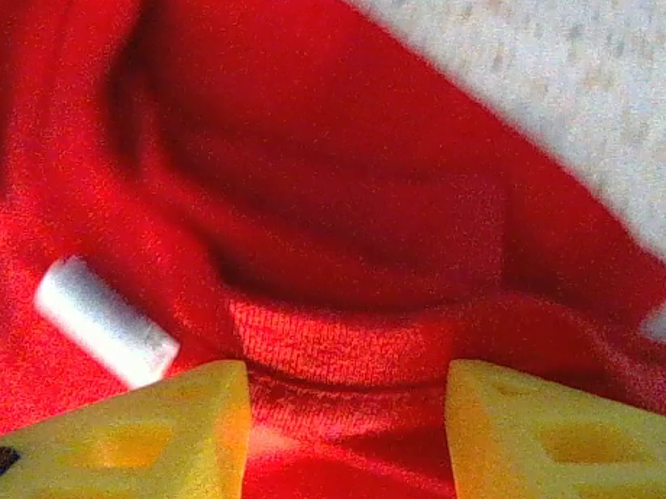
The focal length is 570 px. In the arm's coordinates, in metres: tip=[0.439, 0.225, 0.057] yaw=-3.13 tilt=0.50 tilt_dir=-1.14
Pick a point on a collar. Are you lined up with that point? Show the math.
Collar: at (336, 349)
Going straight down, the gripper lands at: (351, 379)
Error right in the picture ≈ -0.002 m
Error up in the picture ≈ 0.006 m
Picture right, in the arm's axes = (cos(yaw), sin(yaw)) = (cos(-3.13), sin(-3.13)) = (-1.000, -0.012)
Picture up, in the arm's axes = (-sin(yaw), cos(yaw)) = (0.012, -1.000)
Move = error right × picture right + error up × picture up = -0.002 × (-1.000, -0.012) + 0.006 × (0.012, -1.000) = (0.002, -0.006) m
Goal = tip + move = (0.439, 0.225) + (0.002, -0.006) = (0.441, 0.219) m
Length of the move = √(0.002² + (-0.006)²) = 0.006 m
Lined up (within 0.02 m)? 0.006 < 0.02, so yes
